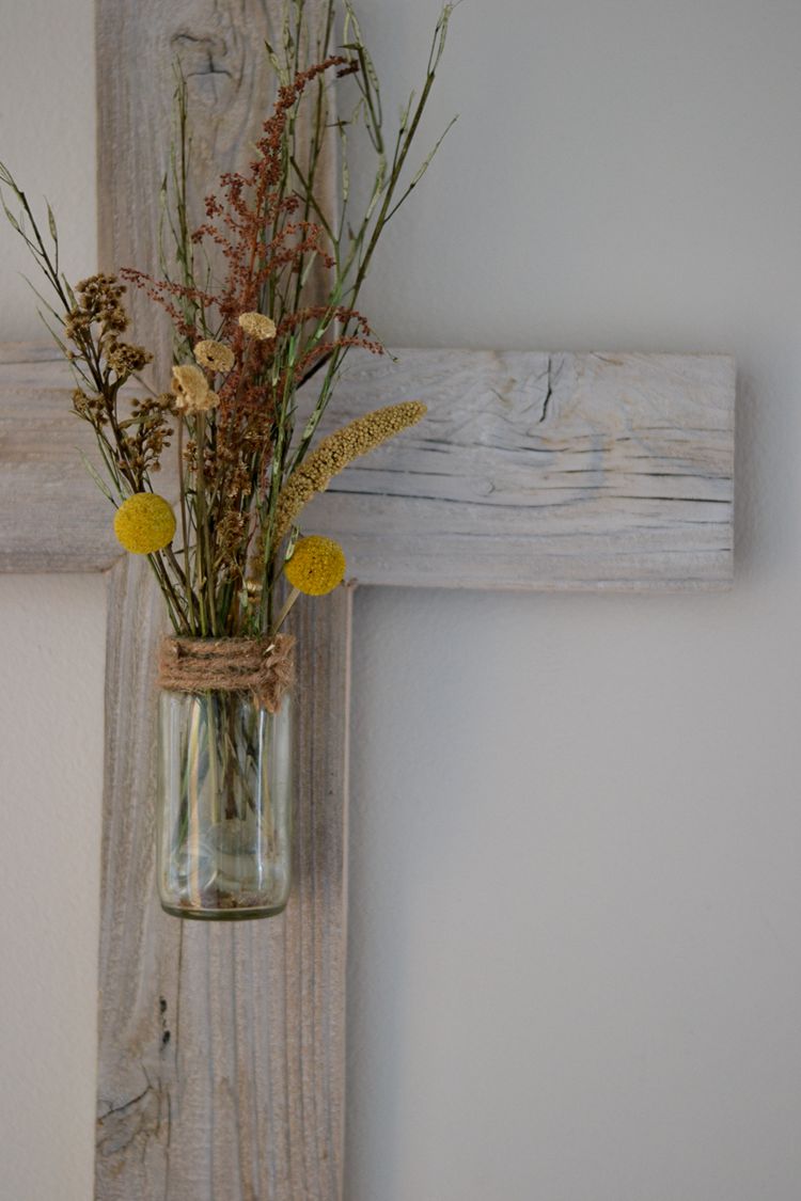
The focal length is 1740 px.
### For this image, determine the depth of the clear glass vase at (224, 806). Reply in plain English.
I'd estimate 0.666 metres.

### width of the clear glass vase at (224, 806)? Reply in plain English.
Roughly 0.050 metres.

